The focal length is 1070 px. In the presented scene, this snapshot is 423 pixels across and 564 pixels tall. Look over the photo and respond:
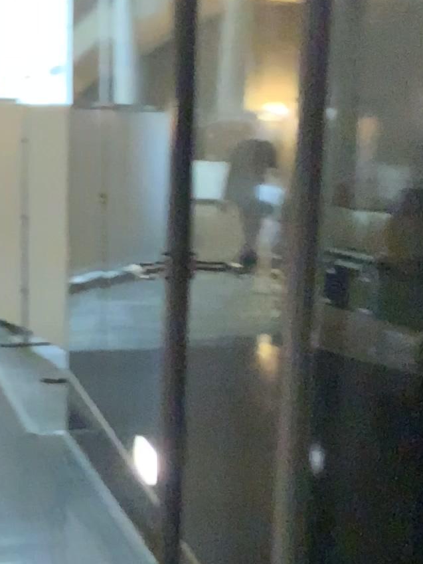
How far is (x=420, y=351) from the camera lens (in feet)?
5.81

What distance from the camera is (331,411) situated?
5.87ft

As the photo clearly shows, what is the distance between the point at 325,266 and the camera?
1.78m

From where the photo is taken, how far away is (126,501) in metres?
3.90

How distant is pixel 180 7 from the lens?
8.09ft

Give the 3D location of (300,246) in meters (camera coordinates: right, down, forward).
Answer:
(0.15, -0.06, 1.84)

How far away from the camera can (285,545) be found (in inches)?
77.7

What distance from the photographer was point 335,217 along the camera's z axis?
1.77 m

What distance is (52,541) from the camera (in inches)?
151

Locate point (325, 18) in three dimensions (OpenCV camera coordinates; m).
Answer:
(0.18, -0.42, 1.74)

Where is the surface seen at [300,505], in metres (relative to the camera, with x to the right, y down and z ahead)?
(0.16, 0.40, 1.91)

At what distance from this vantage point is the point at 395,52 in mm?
1696
